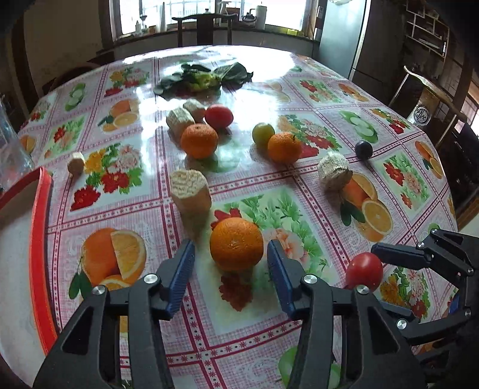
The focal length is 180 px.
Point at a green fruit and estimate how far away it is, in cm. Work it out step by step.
Pixel: (263, 134)
Edge pixels: (256, 146), (268, 123)
Size in the image = sqrt((268 - 256)**2 + (146 - 123)**2) = 26 px
True size ~ 2.7 cm
Depth = focal length * true size / size in the image = 180 * 2.7 / 26 = 18.7 cm
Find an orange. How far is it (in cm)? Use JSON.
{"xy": [236, 244], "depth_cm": 10.1}
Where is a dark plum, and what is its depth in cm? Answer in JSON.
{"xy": [363, 150], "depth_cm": 18.6}
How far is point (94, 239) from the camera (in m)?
0.120
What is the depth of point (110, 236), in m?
0.123
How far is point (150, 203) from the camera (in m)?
0.144
